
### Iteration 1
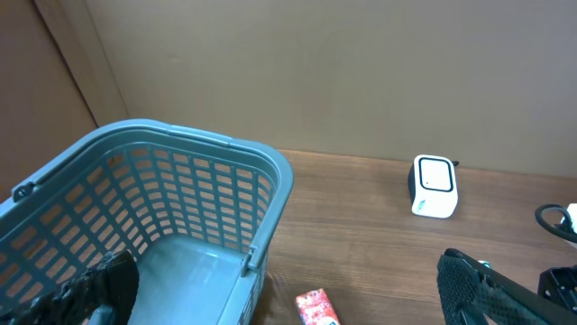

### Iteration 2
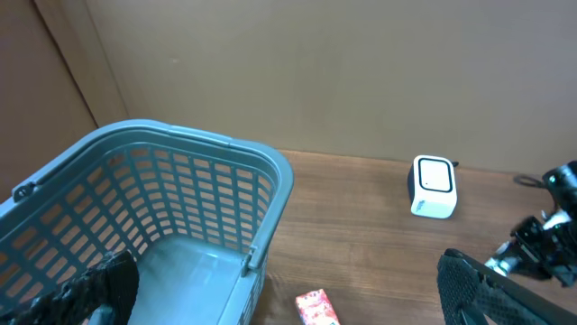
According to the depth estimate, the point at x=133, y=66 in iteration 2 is 74 centimeters from the camera.
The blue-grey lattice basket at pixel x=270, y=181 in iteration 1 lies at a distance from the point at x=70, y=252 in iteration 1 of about 29 centimeters.
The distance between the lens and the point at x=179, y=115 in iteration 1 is 83 centimeters.
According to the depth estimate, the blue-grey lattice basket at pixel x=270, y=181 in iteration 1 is 37 centimeters from the camera.
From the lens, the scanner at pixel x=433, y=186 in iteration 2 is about 64 centimeters away.
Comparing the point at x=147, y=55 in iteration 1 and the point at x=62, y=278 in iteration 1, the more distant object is the point at x=147, y=55 in iteration 1.
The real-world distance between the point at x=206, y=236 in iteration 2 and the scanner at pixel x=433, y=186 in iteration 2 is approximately 49 centimeters.
